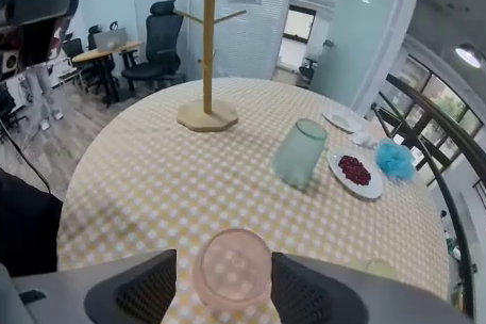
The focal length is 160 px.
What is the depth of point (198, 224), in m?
0.215
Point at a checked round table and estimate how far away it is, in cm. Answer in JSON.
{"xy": [166, 185], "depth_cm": 25.0}
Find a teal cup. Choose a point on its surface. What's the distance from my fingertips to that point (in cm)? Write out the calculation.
Where the fingertips would meet: pixel (215, 252), depth ≈ 10.7 cm
Teal cup: pixel (300, 154), depth ≈ 23.7 cm
Forward = object depth − fingertip depth = 23.7 − 10.7 = 13.0 cm
Right of the fingertips ≈ 12.5 cm
Down from the fingertips ≈ -8.8 cm
Total distance = √(forward² + right² + down²) = √(13.0² + 12.5² + (-8.8)²) = 20.1 cm
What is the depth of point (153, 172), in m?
0.266
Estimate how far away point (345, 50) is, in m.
1.230
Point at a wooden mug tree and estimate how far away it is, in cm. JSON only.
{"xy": [205, 36], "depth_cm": 25.6}
